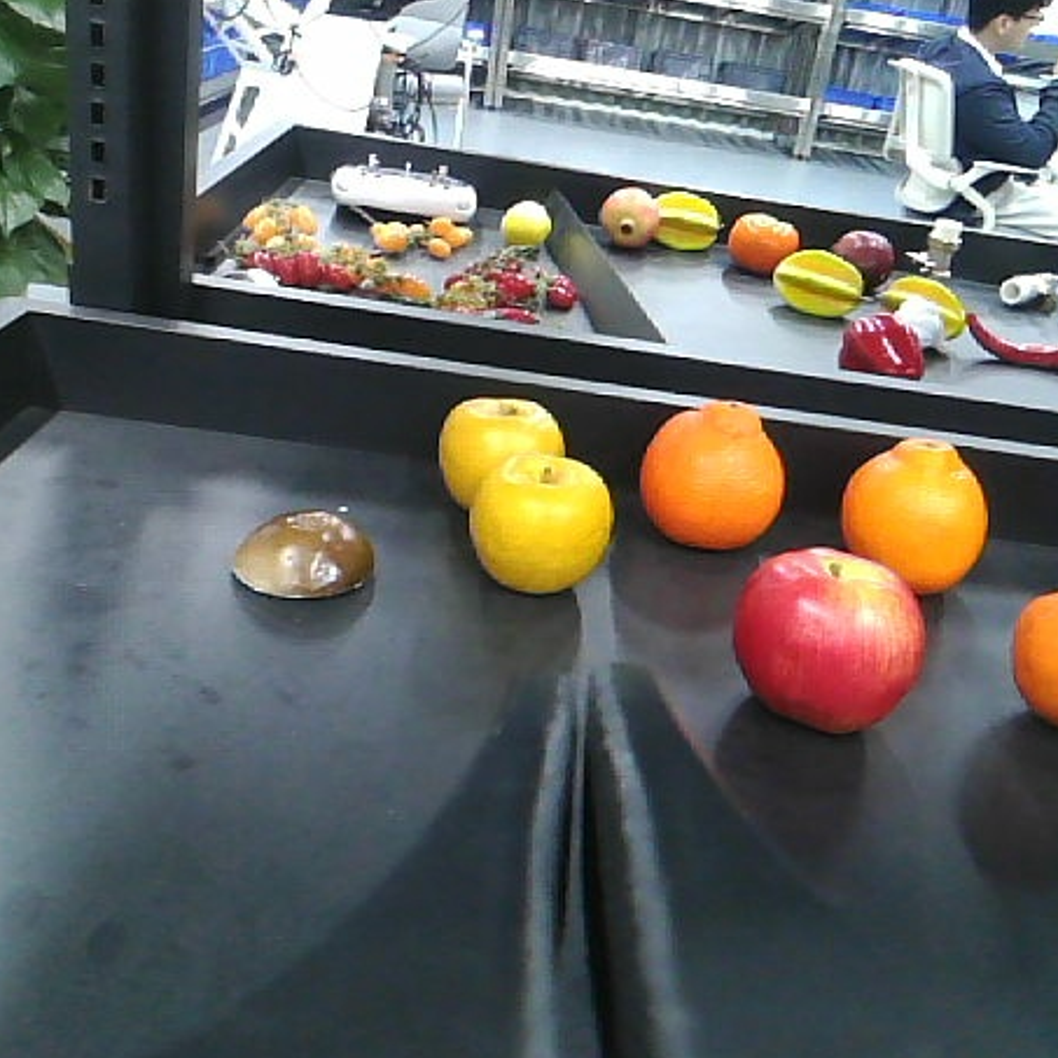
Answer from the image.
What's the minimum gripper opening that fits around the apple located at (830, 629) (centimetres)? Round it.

Roughly 9 cm.

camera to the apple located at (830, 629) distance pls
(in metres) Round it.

Its depth is about 0.57 m.

